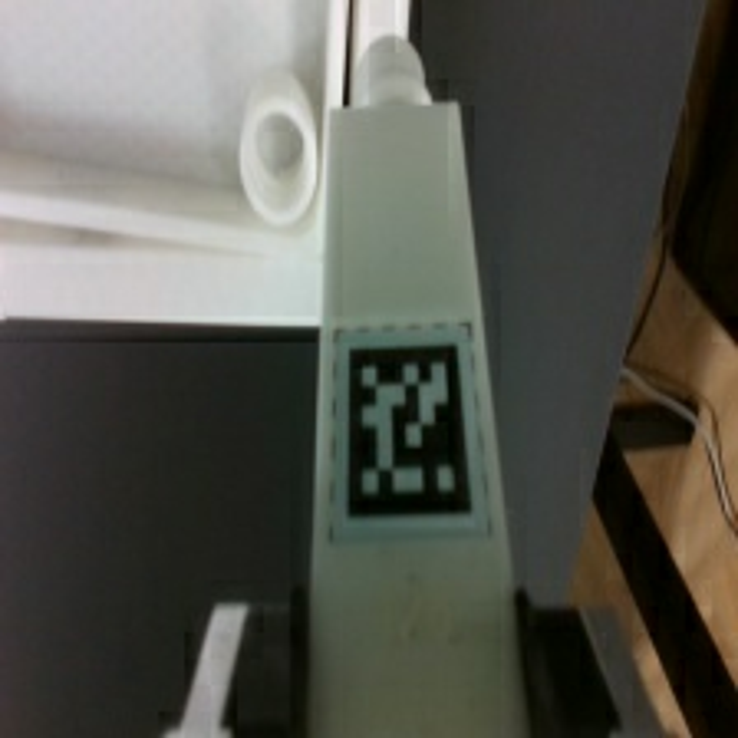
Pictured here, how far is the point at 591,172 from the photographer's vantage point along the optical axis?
0.925ft

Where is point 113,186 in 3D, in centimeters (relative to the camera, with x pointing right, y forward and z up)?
(-11.9, 23.8, 4.5)

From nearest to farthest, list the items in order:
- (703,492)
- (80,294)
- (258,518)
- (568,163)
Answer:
1. (80,294)
2. (568,163)
3. (258,518)
4. (703,492)

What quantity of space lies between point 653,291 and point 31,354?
53.09 inches

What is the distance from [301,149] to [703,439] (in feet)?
5.088

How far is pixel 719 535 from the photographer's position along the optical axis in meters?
1.584

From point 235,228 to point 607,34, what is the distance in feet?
0.622

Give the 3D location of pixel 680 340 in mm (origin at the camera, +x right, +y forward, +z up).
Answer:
(788, 1346, 32)

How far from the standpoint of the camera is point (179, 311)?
0.242 meters

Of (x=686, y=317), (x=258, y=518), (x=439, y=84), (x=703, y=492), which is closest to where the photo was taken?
(x=439, y=84)

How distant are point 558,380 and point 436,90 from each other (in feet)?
0.439

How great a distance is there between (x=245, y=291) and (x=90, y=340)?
0.091 m

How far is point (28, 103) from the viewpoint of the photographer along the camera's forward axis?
228 mm

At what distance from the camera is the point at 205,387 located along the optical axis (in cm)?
28.9

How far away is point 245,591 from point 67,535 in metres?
0.105

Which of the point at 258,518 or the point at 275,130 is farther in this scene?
the point at 258,518

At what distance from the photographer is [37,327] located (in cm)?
26.3

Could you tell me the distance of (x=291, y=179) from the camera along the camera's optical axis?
0.240 m

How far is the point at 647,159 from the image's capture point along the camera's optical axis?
0.284m

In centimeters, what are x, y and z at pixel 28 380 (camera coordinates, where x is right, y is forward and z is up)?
(-18.0, 27.1, -0.5)

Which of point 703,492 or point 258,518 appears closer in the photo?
point 258,518

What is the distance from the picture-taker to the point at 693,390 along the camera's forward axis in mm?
1399

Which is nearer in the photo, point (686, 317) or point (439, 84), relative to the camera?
point (439, 84)
